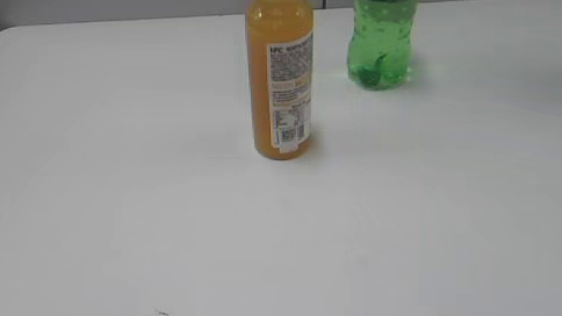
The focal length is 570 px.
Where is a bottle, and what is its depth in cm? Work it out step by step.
Pixel: (279, 19)
Opposite edges: (247, 55), (311, 55)
Apparent span = 311 − 247 = 64 px
True span ≈ 4.9 cm
Depth = focal length × true span / apparent span = 570 × 4.9 / 64 = 43.6 cm
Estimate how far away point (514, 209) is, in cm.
45.9
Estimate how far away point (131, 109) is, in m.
0.56
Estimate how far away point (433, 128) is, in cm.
53.3
